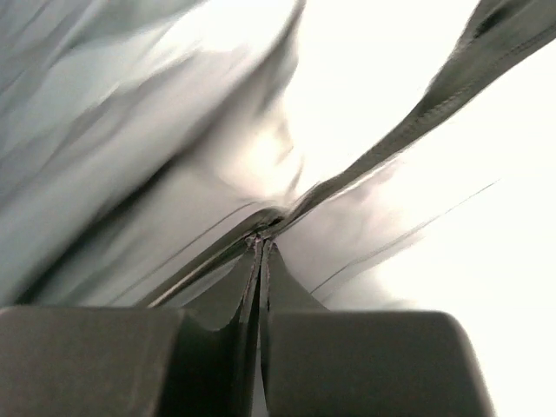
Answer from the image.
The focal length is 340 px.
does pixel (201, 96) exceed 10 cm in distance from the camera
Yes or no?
yes

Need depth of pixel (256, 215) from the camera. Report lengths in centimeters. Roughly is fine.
Roughly 19 cm from the viewpoint.

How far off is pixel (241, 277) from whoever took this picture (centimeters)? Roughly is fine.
Looks like 10 cm.

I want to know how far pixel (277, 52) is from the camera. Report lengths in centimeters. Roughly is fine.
Somewhere near 20 cm.

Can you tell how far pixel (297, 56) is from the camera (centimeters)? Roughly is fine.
20 cm or so.

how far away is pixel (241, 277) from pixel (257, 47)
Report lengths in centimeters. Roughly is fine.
They're about 15 cm apart.

